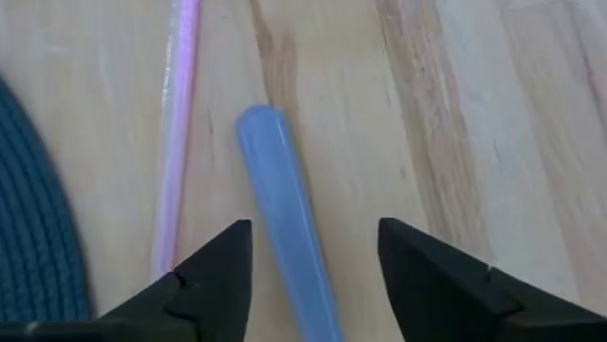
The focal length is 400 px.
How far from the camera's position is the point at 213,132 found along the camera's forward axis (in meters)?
0.138

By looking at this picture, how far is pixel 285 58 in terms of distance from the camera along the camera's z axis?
14.2cm

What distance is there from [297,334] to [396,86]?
0.091 m

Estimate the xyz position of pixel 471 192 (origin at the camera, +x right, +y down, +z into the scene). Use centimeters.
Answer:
(5.8, 0.7, 14.1)

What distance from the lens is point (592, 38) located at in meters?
0.150

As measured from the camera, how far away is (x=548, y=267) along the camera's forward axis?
0.461ft

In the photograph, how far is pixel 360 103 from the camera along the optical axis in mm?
142

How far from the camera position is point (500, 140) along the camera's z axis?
144mm

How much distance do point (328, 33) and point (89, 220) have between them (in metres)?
0.107

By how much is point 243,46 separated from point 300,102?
0.096ft

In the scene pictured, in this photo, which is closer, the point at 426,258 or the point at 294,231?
the point at 426,258

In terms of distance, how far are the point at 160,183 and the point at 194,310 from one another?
0.084 meters

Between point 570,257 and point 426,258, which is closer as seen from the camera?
point 426,258

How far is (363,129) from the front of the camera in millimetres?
141

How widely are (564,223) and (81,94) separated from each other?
0.574 ft

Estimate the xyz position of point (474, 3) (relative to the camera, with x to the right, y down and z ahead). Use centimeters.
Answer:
(6.3, -6.2, 14.8)

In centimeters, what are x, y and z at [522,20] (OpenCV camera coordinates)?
(8.0, -5.5, 14.9)

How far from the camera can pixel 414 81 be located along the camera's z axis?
5.67 inches

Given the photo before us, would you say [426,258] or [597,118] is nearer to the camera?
[426,258]

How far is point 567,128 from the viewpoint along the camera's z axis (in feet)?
0.478

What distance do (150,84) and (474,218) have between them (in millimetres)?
123
